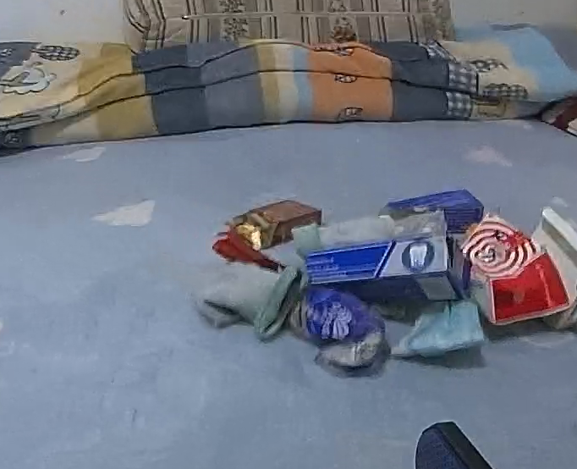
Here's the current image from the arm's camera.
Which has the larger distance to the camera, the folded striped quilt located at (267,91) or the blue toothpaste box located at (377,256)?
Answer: I'd go with the folded striped quilt.
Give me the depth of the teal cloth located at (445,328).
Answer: Looks like 374 mm.
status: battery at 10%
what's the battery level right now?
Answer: 10%
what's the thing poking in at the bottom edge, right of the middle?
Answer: it's a dark, rounded tip that looks like part of the gripper.
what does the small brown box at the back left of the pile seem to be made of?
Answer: it looks like thin cardboard.
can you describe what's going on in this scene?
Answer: a bunch of small boxes, wrappers and crumpled bits are piled together on a light blue sheet. behind them there's a folded patchwork-style blanket and a striped, patterned cushion against the wall.
